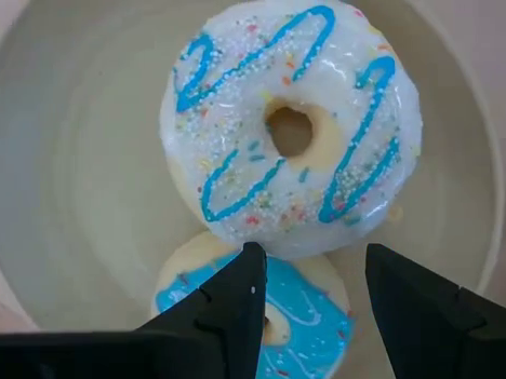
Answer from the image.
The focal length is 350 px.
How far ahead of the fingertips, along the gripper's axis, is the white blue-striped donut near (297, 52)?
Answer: 0.007 metres
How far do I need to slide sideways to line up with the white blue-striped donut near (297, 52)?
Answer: left by 0.007 metres
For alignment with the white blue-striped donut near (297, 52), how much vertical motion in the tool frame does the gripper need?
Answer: up by 0.059 metres
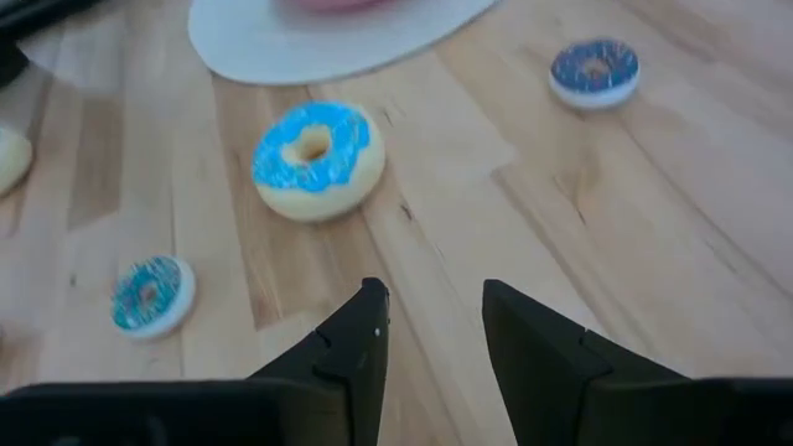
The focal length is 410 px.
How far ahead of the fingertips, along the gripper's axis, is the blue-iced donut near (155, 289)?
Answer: 0.104 metres
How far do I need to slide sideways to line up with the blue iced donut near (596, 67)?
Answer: right by 0.105 metres
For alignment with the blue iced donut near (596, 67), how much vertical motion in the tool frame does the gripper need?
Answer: up by 0.061 metres
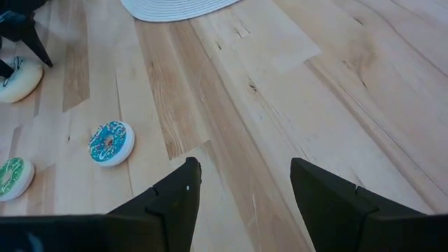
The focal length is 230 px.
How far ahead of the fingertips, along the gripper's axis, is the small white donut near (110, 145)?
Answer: 0.108 metres
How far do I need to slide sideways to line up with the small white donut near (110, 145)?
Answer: left by 0.123 metres
